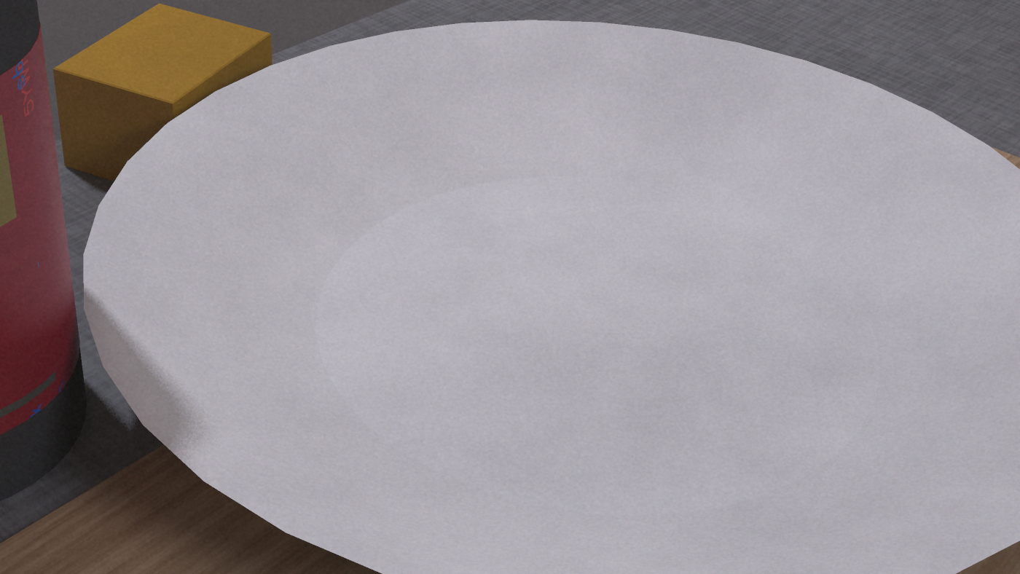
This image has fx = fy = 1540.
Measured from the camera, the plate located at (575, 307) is 335 millimetres away.
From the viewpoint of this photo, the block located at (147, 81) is 361 millimetres away.
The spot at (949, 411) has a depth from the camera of 304 millimetres.
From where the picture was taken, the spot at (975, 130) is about 424 millimetres away.
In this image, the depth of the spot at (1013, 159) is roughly 410 millimetres.
